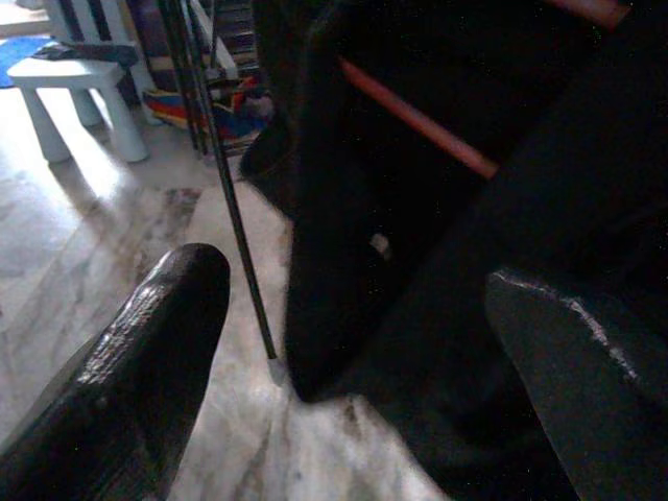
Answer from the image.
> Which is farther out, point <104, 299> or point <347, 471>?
point <104, 299>
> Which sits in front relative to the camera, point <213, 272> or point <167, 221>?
point <213, 272>
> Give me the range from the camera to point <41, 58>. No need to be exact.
110 cm
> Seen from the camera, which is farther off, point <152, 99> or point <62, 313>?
point <152, 99>
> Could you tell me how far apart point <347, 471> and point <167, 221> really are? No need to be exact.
71 cm
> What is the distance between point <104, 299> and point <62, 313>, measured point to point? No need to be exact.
8 cm
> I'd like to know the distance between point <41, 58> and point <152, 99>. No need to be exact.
30 cm
